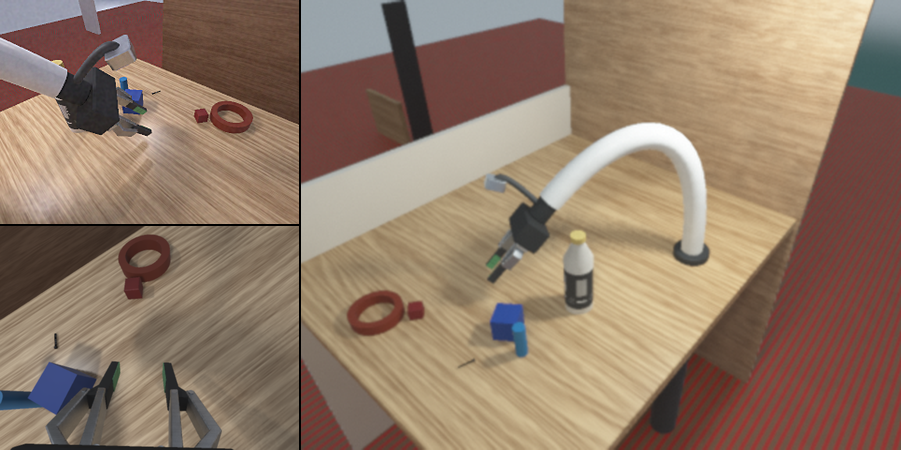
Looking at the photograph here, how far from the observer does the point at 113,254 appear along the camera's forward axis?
355 millimetres

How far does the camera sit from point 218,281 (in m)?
0.276

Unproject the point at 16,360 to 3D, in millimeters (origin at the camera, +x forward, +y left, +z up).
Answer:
(295, 260, -44)

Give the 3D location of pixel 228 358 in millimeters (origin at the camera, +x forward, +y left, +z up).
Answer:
(223, -118, -31)

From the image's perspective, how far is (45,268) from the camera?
55.1 cm

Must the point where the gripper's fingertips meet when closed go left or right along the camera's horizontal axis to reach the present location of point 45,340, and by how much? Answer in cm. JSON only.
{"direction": "left", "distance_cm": 19.7}

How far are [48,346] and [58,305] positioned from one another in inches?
3.69

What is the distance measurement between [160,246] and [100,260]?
0.485 feet

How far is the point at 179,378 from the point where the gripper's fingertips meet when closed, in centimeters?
7.2

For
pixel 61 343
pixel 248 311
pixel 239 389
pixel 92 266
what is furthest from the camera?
pixel 92 266

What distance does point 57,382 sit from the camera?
0.203 metres

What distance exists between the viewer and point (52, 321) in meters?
0.314

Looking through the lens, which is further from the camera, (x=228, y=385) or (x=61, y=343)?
(x=61, y=343)

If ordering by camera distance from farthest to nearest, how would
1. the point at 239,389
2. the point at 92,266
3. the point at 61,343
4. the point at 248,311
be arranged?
the point at 92,266
the point at 61,343
the point at 248,311
the point at 239,389

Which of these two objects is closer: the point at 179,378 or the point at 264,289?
the point at 179,378

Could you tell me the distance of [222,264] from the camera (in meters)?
0.287

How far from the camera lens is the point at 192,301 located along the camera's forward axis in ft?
0.887

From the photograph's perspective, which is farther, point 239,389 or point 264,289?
point 264,289

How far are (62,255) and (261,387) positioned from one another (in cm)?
68.9

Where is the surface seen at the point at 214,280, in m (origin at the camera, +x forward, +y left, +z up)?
(0.278, -0.119, 0.107)

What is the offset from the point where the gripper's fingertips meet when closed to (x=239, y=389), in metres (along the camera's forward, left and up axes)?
(0.020, -0.133, -0.033)

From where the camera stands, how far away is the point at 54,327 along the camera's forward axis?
307mm

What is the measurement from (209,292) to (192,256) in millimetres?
94

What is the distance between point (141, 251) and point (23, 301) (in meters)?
0.543

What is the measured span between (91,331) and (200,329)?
19.8cm

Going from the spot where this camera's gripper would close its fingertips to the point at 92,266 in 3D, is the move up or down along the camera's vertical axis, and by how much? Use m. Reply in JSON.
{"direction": "up", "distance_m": 0.205}

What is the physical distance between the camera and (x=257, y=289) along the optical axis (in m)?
0.255
